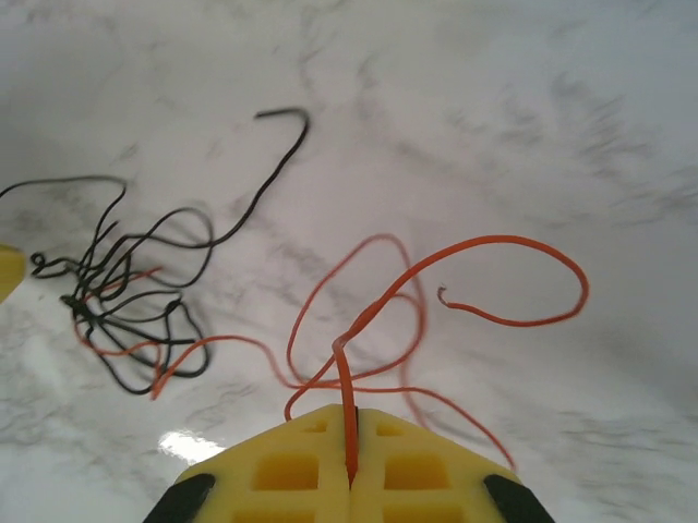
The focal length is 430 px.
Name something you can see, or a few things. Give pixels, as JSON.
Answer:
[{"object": "red-orange cable", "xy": [346, 381]}]

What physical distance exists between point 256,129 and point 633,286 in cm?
20.7

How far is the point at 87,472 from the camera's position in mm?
234

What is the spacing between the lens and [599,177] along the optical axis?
0.202 metres

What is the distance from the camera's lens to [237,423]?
22.1cm

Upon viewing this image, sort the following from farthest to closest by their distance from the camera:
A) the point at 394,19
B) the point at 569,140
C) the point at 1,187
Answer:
the point at 1,187 → the point at 394,19 → the point at 569,140

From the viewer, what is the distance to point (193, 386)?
0.751 feet

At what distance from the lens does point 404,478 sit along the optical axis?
0.240 feet

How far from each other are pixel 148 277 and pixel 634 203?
25.3cm

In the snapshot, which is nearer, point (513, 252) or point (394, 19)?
point (513, 252)

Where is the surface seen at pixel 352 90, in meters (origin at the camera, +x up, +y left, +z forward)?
(0.096, -0.002, 0.237)

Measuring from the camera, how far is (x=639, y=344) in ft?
0.615

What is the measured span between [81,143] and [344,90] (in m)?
0.172

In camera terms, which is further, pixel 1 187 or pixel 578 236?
pixel 1 187

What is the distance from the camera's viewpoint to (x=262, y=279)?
23.0 centimetres

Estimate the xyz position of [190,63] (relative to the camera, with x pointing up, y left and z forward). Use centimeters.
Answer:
(12.4, 9.8, 26.3)

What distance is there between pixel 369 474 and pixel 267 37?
258 mm

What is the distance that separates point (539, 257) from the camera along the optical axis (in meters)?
0.202
